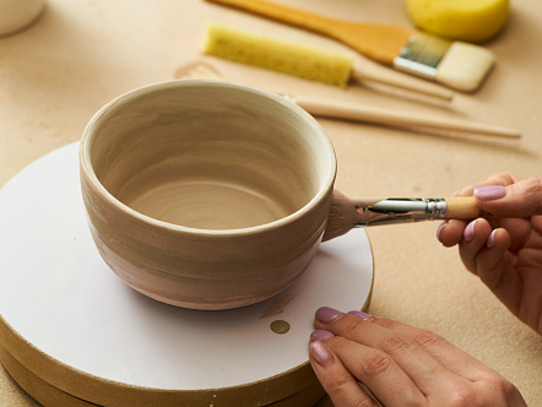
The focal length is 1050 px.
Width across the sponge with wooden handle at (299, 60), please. 20 mm
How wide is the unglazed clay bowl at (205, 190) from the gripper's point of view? 118 mm
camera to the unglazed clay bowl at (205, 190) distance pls 531 mm
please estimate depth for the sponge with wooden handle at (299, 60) 702 mm
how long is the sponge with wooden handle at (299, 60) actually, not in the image 168 mm
